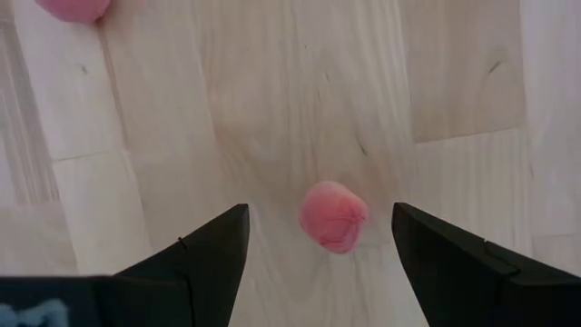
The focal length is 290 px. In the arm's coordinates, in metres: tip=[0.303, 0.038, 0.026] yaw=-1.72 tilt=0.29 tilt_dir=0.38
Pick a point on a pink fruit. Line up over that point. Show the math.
Pink fruit: pixel (333, 216)
Spot straight below the gripper: (321, 206)
Offset right in the picture ≈ 0.006 m
Offset up in the picture ≈ -0.003 m
Picture right, in the arm's axes = (cos(yaw), sin(yaw)) = (cos(-1.72), sin(-1.72)) = (-0.149, -0.989)
Picture up, in the arm's axes = (-sin(yaw), cos(yaw)) = (0.989, -0.149)
Move = offset right * picture right + offset up * picture up = 0.006 * (-0.149, -0.989) + (-0.003) * (0.989, -0.149) = (-0.004, -0.005) m
Target = tip + move = (0.303, 0.038) + (-0.004, -0.005) = (0.299, 0.033) m
Length of the move = sqrt((-0.004)^2 + (-0.005)^2) = 0.006 m
Lined up before the move (within 0.02 m)? 0.006 < 0.02, so yes
